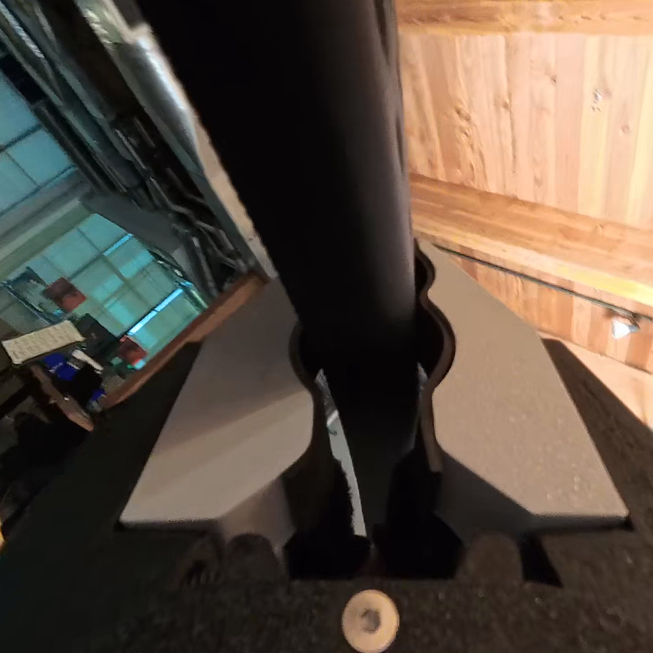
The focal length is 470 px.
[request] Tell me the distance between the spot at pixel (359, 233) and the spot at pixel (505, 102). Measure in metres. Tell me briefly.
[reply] About 2.72 metres apart.
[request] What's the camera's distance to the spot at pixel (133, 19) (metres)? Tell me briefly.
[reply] 2.83 metres.
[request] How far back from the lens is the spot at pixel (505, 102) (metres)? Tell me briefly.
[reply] Roughly 2.33 metres.
